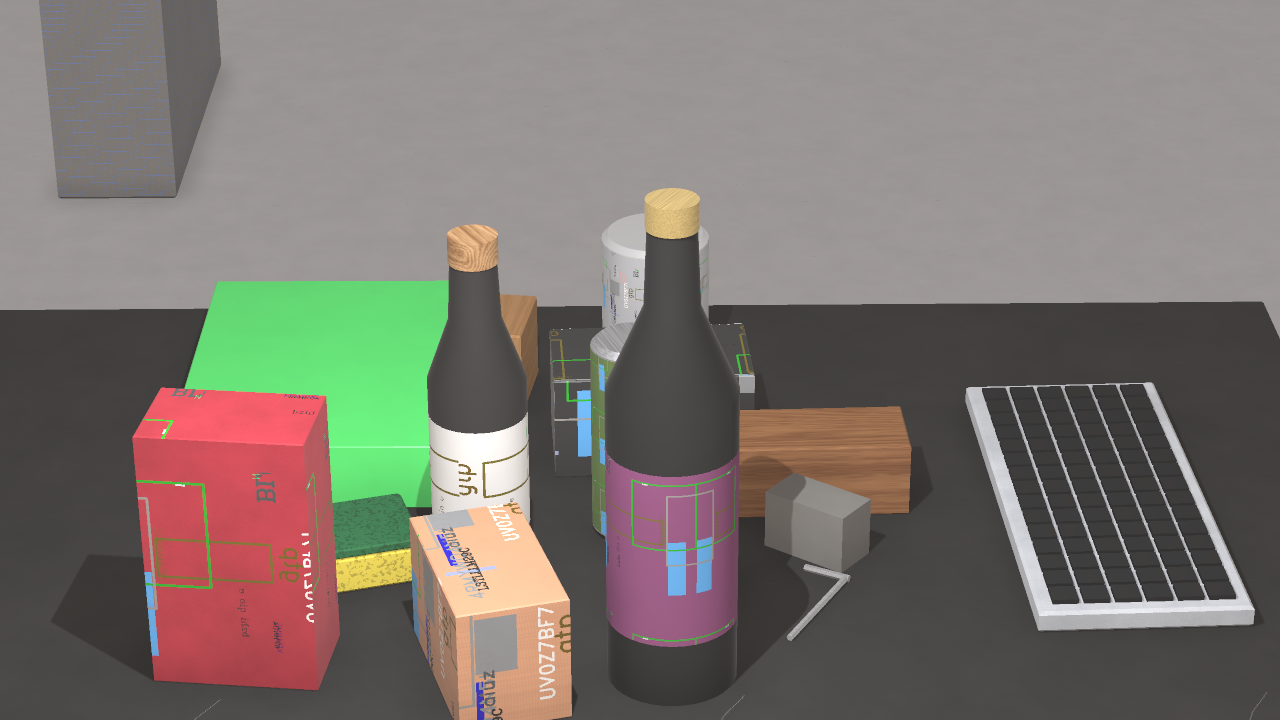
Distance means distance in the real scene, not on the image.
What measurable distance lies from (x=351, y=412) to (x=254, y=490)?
278 mm

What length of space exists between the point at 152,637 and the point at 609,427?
0.30 metres

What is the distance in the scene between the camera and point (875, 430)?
6.265 ft

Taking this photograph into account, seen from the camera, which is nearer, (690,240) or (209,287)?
(690,240)

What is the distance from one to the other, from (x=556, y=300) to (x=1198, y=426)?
90.99 inches

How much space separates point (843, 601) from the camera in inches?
71.46

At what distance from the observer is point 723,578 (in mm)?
1689

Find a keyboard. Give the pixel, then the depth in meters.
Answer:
(1104,509), 1.882 meters

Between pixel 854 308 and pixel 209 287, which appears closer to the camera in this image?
pixel 854 308

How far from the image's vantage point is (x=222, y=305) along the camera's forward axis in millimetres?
2093

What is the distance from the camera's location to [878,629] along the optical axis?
178.6 cm

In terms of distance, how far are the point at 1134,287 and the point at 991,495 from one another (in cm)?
242.7

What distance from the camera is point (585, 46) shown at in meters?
5.21

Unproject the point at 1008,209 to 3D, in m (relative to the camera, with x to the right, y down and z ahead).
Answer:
(0.565, -0.231, 4.559)

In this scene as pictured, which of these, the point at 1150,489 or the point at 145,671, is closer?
the point at 145,671

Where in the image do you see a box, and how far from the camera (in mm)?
[491, 615], 1656 mm

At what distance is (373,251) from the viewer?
4.43 metres

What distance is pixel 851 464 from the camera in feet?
6.21

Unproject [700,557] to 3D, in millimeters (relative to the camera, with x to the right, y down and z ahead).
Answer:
(34, 111, 1671)
